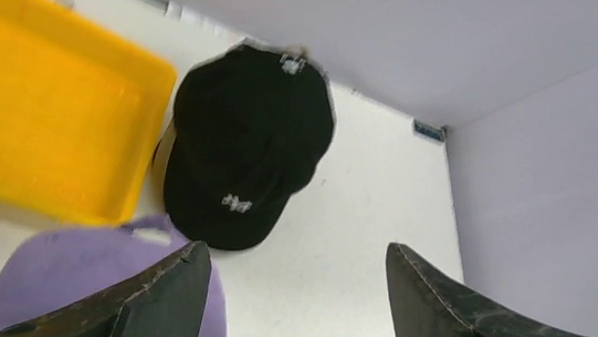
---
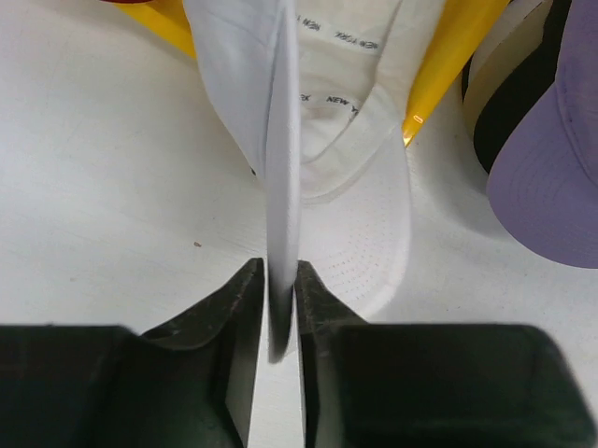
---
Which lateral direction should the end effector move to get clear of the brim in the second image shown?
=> left
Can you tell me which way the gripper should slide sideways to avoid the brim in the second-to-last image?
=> right
